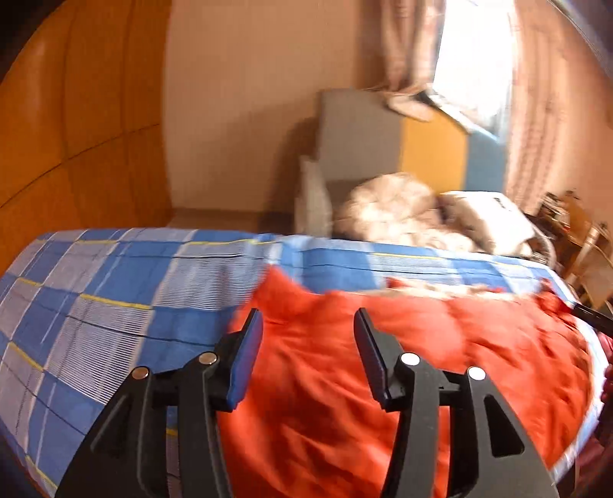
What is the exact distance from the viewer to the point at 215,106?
3.385 feet

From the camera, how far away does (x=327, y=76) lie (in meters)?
0.940

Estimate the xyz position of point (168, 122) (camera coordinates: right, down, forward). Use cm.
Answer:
(-82.7, -80.4, 106.6)

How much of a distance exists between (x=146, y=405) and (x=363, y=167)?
0.995 meters

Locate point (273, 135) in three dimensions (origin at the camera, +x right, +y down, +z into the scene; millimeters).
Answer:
(-179, -653, 1136)

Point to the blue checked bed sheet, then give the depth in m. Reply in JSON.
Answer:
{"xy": [114, 290], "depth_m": 0.248}

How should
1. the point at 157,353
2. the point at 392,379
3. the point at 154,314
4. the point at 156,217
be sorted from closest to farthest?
the point at 392,379 → the point at 157,353 → the point at 154,314 → the point at 156,217

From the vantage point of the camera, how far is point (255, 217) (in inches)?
55.60

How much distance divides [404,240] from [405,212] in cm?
19.4

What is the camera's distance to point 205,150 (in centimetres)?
118.1

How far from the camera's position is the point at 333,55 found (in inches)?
33.96

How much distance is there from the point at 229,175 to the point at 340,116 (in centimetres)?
73.9

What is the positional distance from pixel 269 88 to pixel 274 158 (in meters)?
0.401

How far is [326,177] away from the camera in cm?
92.1

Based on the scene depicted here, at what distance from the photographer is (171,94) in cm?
96.1

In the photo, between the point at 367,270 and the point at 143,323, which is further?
the point at 367,270

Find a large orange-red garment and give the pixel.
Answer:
(413,325)

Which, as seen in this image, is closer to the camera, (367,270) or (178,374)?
(178,374)

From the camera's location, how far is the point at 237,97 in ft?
3.315
